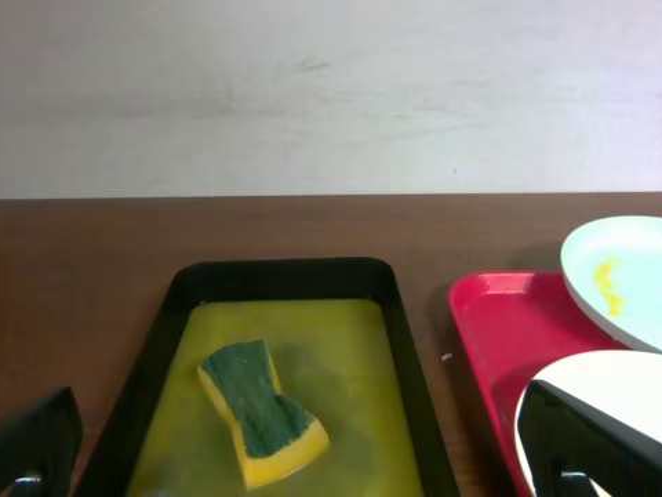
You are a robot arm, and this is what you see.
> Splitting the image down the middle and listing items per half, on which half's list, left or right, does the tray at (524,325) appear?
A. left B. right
B
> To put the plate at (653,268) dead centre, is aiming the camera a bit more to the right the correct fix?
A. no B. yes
B
